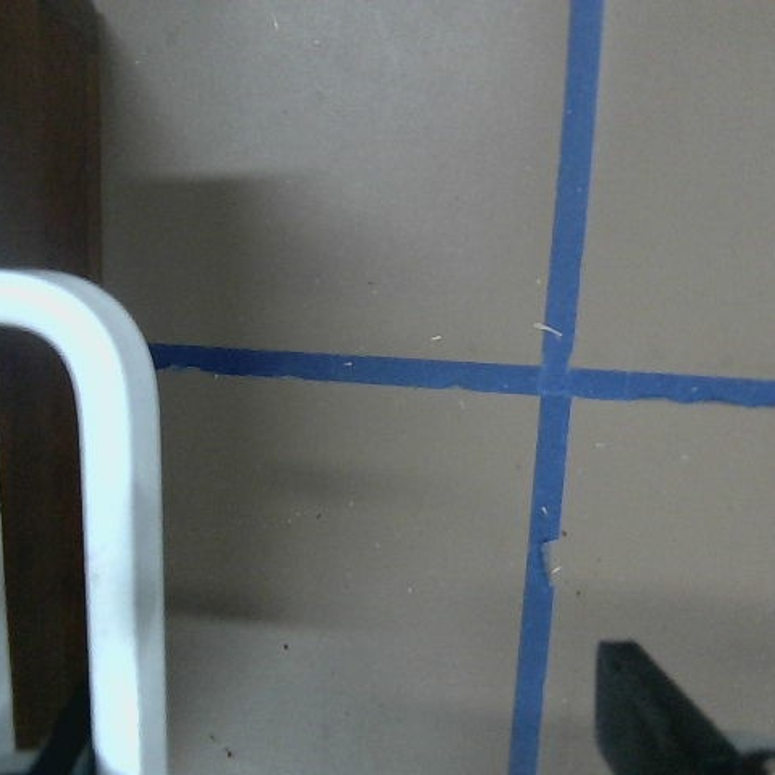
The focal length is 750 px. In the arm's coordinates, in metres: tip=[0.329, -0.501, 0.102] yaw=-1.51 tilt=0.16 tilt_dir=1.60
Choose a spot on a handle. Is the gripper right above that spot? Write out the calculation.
Handle: at (120, 485)
Where the gripper would land: (391, 523)
Offset right in the image: about -0.031 m
Offset up in the image: about 0.049 m
Image right, in the arm's axes = (cos(yaw), sin(yaw)) = (cos(-1.51), sin(-1.51)) = (0.061, -0.998)
Image up, in the arm's axes = (-sin(yaw), cos(yaw)) = (0.998, 0.061)
Move = offset right * image right + offset up * image up = -0.031 * (0.061, -0.998) + 0.049 * (0.998, 0.061) = (0.047, 0.034) m
Goal = tip + move = (0.329, -0.501) + (0.047, 0.034) = (0.376, -0.467) m
Length of the move = sqrt(0.047^2 + 0.034^2) = 0.058 m
Lined up (within 0.02 m)? 0.058 >= 0.02, so no
